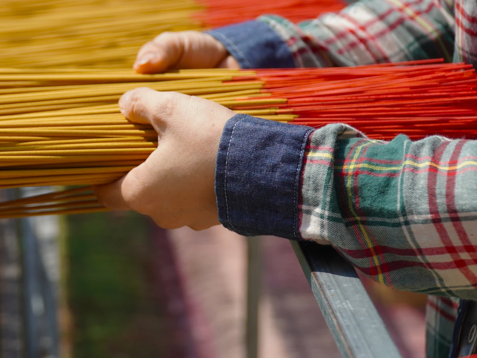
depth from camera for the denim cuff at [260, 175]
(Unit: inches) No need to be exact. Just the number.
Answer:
27
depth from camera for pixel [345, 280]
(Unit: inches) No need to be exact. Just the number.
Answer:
27
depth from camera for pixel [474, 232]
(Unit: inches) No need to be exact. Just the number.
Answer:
25
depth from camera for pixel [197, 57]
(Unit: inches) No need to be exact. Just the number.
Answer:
34
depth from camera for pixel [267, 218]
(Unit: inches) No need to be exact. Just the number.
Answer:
27
